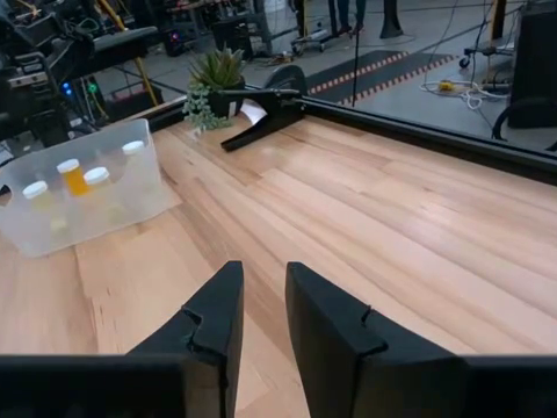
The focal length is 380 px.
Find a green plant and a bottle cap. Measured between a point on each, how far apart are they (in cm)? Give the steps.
Green plant: pixel (216, 69), depth ≈ 63.0 cm
Bottle cap: pixel (71, 164), depth ≈ 47.8 cm
Gap in the image plane ≈ 25.3 cm
Depth gap = 63.0 - 47.8 = 15.2 cm
Total distance = sqrt(gap in the image plane^2 + depth gap^2) = sqrt(25.3^2 + 15.2^2) = 29.5 cm
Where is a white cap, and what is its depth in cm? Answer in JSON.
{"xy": [35, 189], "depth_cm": 42.1}
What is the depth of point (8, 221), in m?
0.401
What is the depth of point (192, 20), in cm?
473.2
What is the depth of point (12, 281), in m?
0.404
